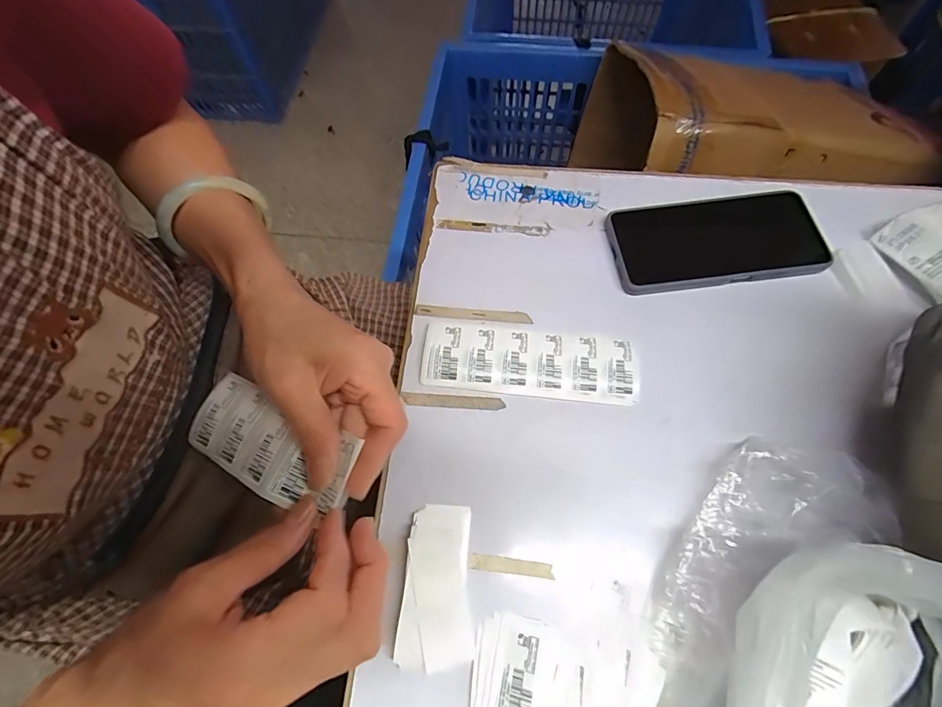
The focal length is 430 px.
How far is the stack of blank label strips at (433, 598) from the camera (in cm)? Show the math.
Edge pixels: (447, 505), (431, 673)
Real span across the view ≈ 10.3 cm
Span in the image = √((447 - 431)² + (673 - 505)²) = 169 px
Depth = focal length × real span / span in the image = 430 × 10.3 / 169 = 26.2 cm
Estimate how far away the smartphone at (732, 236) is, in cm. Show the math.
Edge pixels: (612, 256), (820, 231)
Real span across the view ≈ 17.3 cm
Span in the image = √((820 - 612)² + (256 - 231)²) = 209 px
Depth = focal length × real span / span in the image = 430 × 17.3 / 209 = 35.6 cm
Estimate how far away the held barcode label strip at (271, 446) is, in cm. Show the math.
Edge pixels: (193, 419), (347, 499)
Real span across the view ≈ 9.9 cm
Span in the image = √((347 - 193)² + (499 - 419)²) = 174 px
Depth = focal length × real span / span in the image = 430 × 9.9 / 174 = 24.5 cm
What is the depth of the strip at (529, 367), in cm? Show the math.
Edge pixels: (423, 353), (638, 374)
Real span across the view ≈ 16.1 cm
Span in the image = √((638 - 423)² + (374 - 353)²) = 216 px
Depth = focal length × real span / span in the image = 430 × 16.1 / 216 = 32.1 cm
